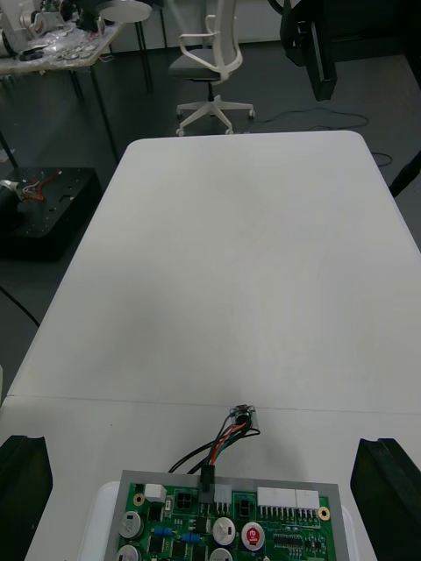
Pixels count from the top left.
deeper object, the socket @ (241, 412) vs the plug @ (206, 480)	The socket.
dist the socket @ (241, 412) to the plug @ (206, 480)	12.1 cm.
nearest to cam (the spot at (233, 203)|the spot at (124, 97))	The spot at (233, 203).
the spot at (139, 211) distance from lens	84.8 cm.
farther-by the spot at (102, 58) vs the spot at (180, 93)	84.5 cm.
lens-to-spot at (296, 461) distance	44.0 cm.
